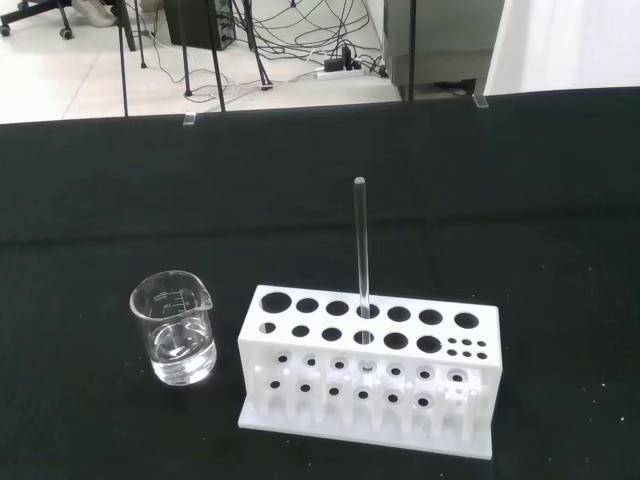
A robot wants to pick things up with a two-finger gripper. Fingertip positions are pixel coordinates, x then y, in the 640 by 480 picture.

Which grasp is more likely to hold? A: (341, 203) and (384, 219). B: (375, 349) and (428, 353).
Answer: A

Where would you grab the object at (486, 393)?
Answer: [[329, 208], [392, 210]]

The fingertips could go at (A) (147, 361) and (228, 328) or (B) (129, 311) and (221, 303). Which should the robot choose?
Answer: B

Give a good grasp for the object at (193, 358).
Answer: [[126, 329], [219, 301]]

